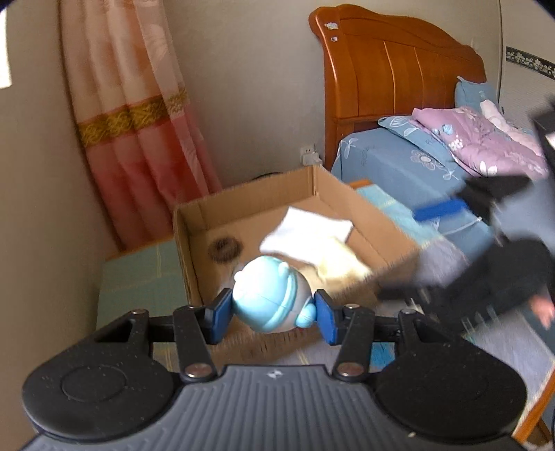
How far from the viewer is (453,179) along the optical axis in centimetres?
73.5

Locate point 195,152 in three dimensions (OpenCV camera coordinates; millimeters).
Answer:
(-228, -233, 696)

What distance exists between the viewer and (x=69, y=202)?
369 millimetres

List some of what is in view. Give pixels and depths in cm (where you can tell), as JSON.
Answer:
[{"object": "cardboard box", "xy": [187, 250]}, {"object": "wooden headboard", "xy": [399, 73], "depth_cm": 100.3}]

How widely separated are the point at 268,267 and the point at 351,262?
6.96 inches

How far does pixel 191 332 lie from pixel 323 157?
132.7 centimetres

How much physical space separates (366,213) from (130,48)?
2.000 ft

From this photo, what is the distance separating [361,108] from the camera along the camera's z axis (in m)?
1.01

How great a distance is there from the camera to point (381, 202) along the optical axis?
464 mm

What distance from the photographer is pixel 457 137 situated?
2.538ft

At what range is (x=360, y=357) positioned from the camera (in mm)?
64

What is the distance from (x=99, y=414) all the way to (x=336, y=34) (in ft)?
4.03

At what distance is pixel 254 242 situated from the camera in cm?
38.7

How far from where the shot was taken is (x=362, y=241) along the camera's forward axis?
35.9 cm

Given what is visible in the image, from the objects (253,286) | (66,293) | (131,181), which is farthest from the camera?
(131,181)

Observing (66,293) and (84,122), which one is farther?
(84,122)

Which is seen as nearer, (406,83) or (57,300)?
(57,300)

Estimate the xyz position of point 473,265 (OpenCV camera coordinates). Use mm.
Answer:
(120, 19, 121)
